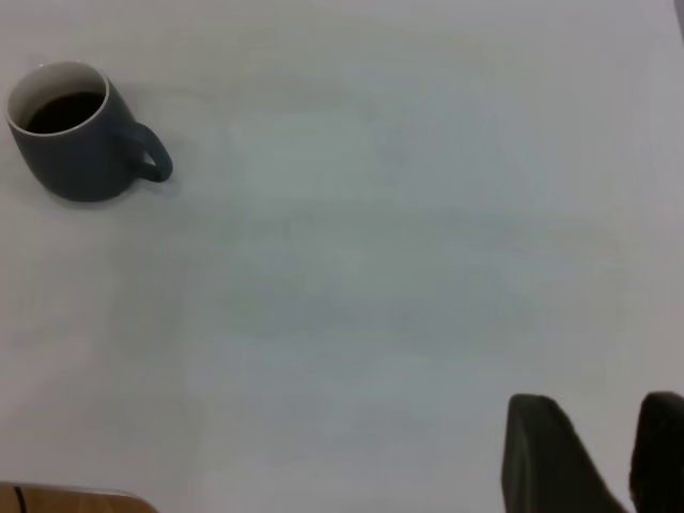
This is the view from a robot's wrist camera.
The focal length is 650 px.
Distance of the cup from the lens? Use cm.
about 51.6 centimetres
